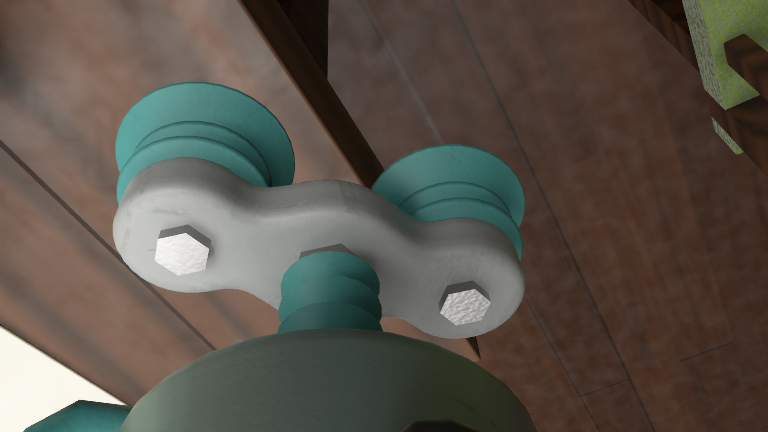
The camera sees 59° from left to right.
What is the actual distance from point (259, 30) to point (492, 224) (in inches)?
9.23

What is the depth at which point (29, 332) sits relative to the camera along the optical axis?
1.416 ft

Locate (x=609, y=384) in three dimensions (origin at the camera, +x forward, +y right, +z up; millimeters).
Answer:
(1711, 569, -425)

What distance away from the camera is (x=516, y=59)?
1.161 meters

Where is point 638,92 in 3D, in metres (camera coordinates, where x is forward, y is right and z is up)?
(1.214, 0.456, 0.221)

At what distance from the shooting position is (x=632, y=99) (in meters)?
1.222

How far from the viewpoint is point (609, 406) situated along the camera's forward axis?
1.766 m

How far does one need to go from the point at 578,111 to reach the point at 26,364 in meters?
1.022

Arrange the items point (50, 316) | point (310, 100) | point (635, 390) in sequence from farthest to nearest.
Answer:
point (635, 390) > point (50, 316) > point (310, 100)

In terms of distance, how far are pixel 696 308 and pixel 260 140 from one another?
1636 mm

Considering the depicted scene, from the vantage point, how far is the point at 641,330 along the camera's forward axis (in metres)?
1.596

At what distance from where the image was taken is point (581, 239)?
4.642 ft

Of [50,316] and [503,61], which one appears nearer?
[50,316]

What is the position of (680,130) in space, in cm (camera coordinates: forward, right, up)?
(126.8, 55.4, 16.0)

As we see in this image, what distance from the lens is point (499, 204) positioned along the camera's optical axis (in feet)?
0.420

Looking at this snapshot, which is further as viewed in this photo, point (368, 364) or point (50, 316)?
point (50, 316)

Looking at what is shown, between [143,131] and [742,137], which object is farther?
[742,137]

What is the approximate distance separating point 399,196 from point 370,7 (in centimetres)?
101.7

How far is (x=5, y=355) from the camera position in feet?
1.438

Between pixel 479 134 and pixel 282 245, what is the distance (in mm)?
1164

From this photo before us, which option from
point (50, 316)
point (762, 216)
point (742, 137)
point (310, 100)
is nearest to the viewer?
point (310, 100)

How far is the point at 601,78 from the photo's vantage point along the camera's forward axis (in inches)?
46.96

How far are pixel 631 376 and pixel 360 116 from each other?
1.005 metres
